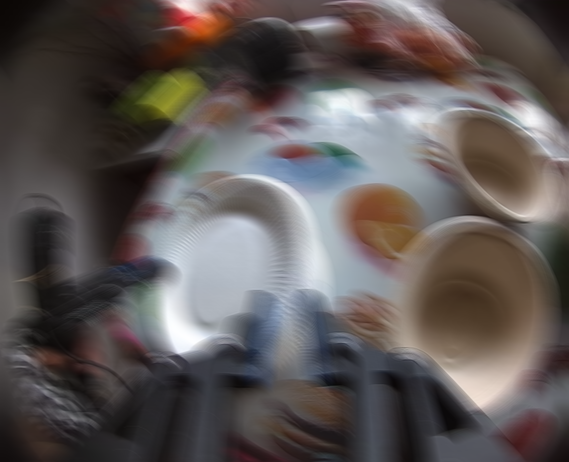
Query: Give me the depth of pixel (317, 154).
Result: 23.7 centimetres
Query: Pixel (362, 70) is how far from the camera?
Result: 28.5 centimetres
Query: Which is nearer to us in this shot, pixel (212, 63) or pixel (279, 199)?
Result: pixel (279, 199)
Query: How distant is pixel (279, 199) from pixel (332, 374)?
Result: 12.5 centimetres
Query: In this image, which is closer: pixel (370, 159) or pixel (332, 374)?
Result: pixel (332, 374)
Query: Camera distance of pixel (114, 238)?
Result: 88.3 centimetres
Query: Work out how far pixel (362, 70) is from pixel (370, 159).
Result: 23.9 centimetres
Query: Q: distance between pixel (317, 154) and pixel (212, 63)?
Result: 57.4 centimetres
